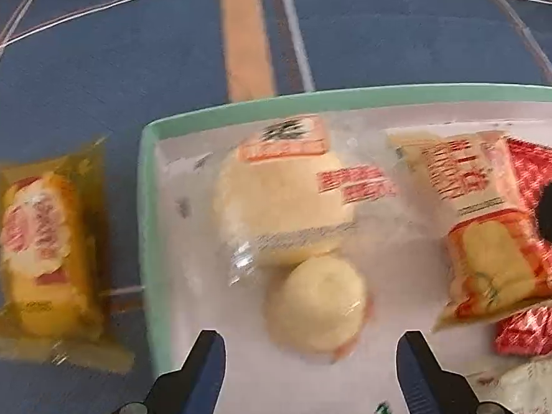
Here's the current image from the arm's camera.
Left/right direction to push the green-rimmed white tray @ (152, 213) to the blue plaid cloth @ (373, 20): right.
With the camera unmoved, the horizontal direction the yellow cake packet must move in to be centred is right.
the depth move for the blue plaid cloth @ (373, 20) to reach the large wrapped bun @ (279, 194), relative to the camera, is closer
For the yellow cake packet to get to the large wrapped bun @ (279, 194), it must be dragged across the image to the right.
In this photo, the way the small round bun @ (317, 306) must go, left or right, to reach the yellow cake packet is left.
